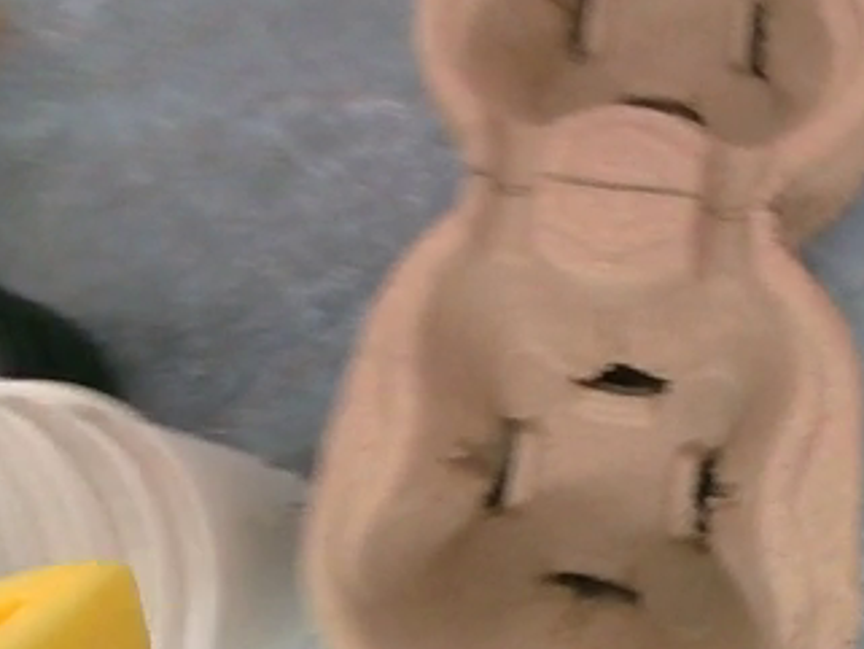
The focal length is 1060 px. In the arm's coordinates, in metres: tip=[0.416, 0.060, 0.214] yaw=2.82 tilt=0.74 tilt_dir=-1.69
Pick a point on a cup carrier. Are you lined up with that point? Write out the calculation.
Cup carrier: at (604, 276)
Where the gripper would land if it went straight down: (680, 547)
Gap right in the picture ~ -0.011 m
Gap up in the picture ~ 0.053 m
Picture right, in the arm's axes = (cos(yaw), sin(yaw)) = (cos(2.82), sin(2.82)) = (-0.949, 0.316)
Picture up, in the arm's axes = (-sin(yaw), cos(yaw)) = (-0.316, -0.949)
Move = gap right * picture right + gap up * picture up = -0.011 * (-0.949, 0.316) + 0.053 * (-0.316, -0.949) = (-0.006, -0.054) m
Goal = tip + move = (0.416, 0.060) + (-0.006, -0.054) = (0.410, 0.006) m
Distance to move = sqrt((-0.006)**2 + (-0.054)**2) = 0.054 m
Lined up (within 0.02 m)? 0.054 >= 0.02, so no
